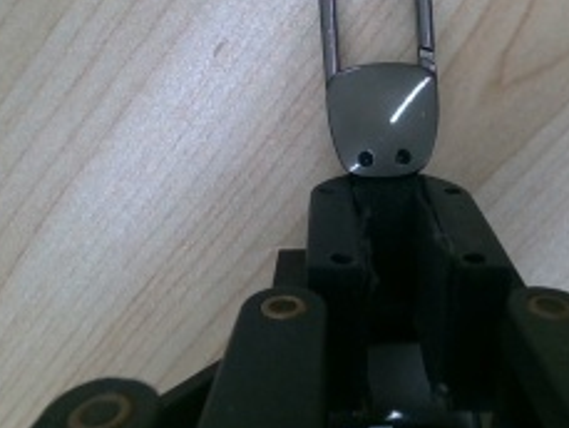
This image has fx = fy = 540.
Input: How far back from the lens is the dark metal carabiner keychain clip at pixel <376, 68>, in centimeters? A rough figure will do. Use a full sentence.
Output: The dark metal carabiner keychain clip at pixel <376, 68> sits 9 cm from the camera.
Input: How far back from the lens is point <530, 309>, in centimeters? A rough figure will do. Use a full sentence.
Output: Point <530, 309> sits 7 cm from the camera.
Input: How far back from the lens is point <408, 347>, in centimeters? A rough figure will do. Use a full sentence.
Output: Point <408, 347> sits 9 cm from the camera.
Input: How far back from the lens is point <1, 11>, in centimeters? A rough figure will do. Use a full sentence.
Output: Point <1, 11> sits 12 cm from the camera.
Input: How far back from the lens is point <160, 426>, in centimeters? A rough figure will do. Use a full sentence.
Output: Point <160, 426> sits 6 cm from the camera.
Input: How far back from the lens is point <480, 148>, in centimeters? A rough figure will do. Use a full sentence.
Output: Point <480, 148> sits 11 cm from the camera.
